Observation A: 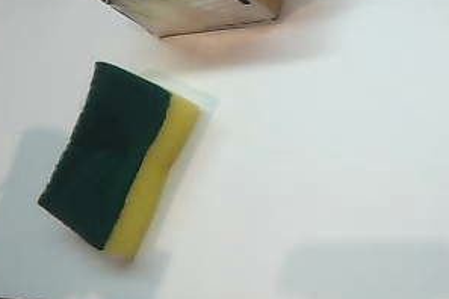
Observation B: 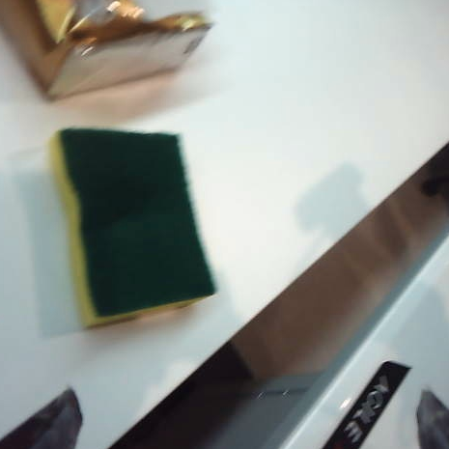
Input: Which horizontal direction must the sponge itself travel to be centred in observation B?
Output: right
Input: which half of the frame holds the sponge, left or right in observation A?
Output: left
